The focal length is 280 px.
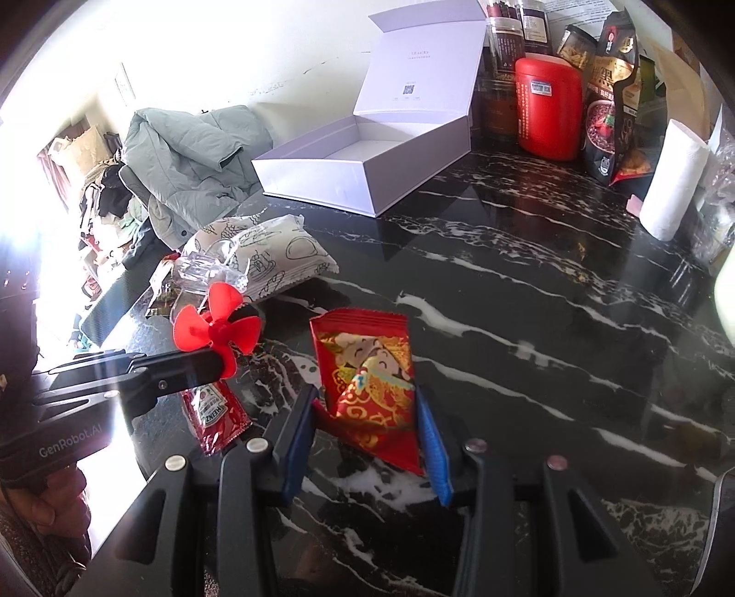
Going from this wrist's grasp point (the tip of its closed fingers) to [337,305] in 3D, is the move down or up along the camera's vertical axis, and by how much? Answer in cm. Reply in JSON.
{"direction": "up", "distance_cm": 4.6}

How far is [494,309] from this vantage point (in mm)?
167

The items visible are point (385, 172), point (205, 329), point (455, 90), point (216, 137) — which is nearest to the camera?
point (205, 329)

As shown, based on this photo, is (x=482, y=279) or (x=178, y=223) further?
(x=178, y=223)

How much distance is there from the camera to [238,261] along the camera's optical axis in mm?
181

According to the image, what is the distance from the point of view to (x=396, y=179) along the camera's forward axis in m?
0.258

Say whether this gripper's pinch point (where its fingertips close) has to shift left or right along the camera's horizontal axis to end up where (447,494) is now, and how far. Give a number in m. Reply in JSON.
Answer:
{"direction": "right", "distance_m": 0.022}

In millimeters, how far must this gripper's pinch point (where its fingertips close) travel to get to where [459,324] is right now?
76

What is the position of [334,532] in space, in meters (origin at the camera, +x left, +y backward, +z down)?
(0.014, -0.106, 0.103)

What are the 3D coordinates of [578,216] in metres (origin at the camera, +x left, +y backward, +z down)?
(-0.213, -0.209, -0.102)

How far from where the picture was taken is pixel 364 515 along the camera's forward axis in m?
0.110

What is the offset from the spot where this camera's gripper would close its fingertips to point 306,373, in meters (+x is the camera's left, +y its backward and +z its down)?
(0.037, -0.039, -0.003)

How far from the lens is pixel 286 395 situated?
0.531ft

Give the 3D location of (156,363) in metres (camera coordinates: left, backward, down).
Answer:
(0.105, -0.113, 0.023)

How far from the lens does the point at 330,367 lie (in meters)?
0.122

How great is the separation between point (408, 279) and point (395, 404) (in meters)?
0.111

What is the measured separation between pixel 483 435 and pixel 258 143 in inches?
39.41

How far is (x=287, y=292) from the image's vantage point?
0.726 ft

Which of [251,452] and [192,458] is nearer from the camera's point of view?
[251,452]

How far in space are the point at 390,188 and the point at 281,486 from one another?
0.871 ft

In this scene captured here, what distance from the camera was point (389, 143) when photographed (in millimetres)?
410

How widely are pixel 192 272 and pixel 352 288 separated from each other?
0.382ft

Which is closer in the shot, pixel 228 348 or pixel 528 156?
pixel 228 348

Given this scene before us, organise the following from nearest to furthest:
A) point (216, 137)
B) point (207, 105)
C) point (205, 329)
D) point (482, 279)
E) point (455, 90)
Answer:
point (205, 329), point (482, 279), point (455, 90), point (216, 137), point (207, 105)

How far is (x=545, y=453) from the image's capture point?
0.106m

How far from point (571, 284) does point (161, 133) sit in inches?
41.26

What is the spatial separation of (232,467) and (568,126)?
1.563 feet
